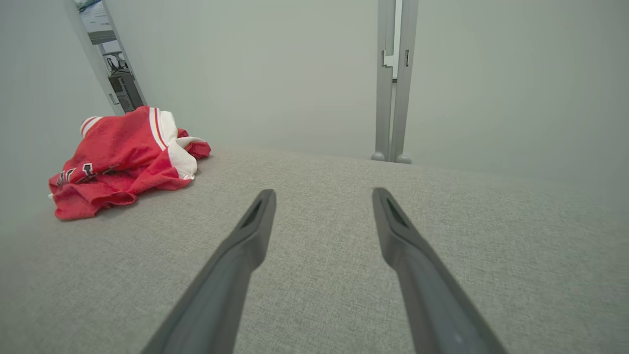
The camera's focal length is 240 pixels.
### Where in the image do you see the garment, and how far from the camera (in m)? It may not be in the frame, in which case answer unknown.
(118,157), 0.348 m

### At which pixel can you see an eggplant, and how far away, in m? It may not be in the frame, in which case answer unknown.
unknown

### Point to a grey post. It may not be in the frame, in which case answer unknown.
(402,85)

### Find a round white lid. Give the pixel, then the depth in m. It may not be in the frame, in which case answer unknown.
unknown

